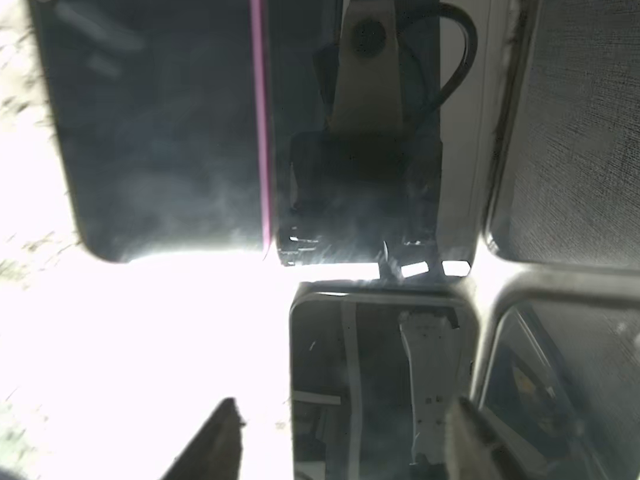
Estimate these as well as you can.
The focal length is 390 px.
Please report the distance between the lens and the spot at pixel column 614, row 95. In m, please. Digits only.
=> 0.109
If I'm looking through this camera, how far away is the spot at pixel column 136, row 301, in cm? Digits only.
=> 16.6
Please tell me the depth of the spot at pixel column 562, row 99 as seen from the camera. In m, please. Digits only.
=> 0.111
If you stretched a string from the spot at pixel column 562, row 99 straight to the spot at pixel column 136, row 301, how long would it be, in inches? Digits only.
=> 6.6
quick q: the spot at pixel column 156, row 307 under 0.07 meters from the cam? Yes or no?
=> No.
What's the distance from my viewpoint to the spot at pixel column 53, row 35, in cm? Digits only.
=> 11.9
